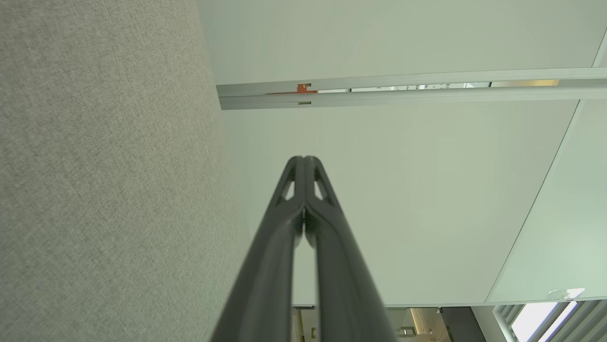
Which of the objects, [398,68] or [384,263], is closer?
[398,68]

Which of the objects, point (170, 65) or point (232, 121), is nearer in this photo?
point (170, 65)

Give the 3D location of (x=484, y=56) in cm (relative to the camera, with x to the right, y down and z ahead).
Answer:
(43.1, -27.1, 63.0)

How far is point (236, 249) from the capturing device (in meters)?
0.477

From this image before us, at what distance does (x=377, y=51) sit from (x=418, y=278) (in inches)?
32.65

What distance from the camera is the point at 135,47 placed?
0.209 m

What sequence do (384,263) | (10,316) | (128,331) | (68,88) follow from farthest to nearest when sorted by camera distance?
1. (384,263)
2. (128,331)
3. (68,88)
4. (10,316)

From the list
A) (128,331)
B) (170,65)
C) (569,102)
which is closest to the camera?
(128,331)

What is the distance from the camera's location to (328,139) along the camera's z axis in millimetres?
772

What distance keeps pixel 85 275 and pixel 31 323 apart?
1.43 inches

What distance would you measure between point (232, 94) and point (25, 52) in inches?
24.18

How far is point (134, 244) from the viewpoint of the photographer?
0.699 ft

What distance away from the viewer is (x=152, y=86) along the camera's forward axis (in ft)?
0.758

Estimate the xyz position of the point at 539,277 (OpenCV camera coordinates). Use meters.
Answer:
(0.870, 0.392, 1.022)

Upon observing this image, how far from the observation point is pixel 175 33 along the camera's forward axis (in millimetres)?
275

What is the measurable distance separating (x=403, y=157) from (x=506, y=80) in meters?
0.310

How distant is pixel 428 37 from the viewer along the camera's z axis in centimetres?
61.2

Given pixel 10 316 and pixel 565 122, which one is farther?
pixel 565 122

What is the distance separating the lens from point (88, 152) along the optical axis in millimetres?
168

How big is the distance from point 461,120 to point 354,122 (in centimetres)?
27.7

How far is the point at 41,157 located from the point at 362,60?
644 mm

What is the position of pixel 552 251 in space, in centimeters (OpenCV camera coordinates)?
(85.6, 27.7, 94.8)

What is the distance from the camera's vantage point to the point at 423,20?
591 millimetres
